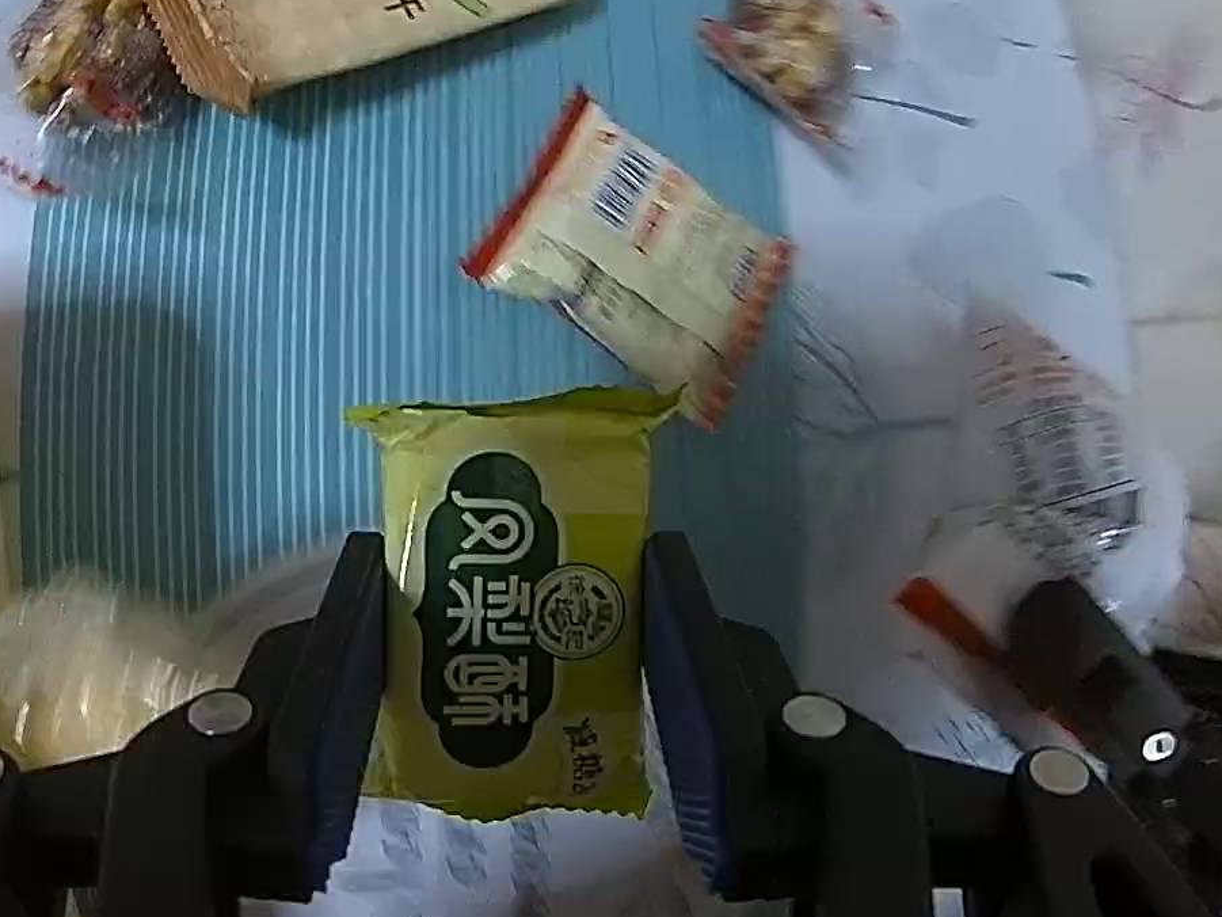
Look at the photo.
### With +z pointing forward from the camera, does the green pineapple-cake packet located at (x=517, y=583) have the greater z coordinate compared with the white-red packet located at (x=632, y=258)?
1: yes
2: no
2

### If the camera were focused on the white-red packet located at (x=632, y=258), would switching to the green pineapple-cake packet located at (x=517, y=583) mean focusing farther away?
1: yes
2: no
2

